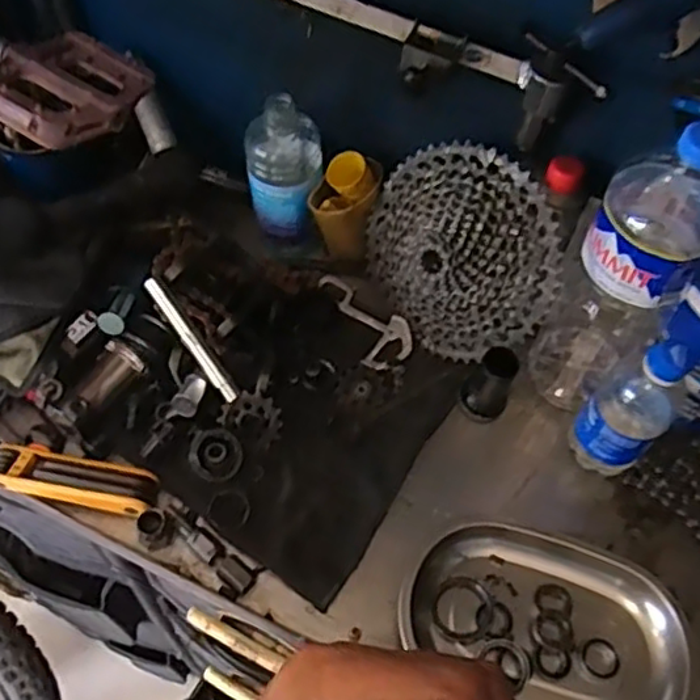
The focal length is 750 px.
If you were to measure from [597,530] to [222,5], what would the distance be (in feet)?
1.866

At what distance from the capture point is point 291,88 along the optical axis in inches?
27.45

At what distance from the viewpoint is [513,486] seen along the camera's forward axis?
669mm

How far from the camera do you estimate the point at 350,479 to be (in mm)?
653

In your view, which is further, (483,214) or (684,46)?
(483,214)

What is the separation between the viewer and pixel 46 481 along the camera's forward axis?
0.612 metres

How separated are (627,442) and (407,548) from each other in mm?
202

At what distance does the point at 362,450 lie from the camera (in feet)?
2.196

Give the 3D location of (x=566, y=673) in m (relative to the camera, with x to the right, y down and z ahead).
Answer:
(0.166, 0.247, 0.570)

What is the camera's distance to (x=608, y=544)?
2.102 ft

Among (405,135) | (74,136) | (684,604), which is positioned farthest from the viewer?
(405,135)

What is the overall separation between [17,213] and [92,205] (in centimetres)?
7.0

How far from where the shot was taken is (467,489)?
0.664 m

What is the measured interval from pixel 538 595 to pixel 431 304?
26.7cm

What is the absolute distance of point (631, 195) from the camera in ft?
1.708

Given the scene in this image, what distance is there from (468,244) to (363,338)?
143mm

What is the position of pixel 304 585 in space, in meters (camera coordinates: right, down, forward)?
(-0.036, 0.187, 0.591)

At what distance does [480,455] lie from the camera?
26.94 inches

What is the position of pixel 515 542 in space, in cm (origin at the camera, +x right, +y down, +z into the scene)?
(13.7, 15.9, 61.6)

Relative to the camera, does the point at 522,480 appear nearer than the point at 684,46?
No

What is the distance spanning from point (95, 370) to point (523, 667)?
431 millimetres

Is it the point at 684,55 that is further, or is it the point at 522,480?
the point at 522,480

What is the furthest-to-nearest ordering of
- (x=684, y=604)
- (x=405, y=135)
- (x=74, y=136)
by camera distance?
(x=405, y=135), (x=684, y=604), (x=74, y=136)
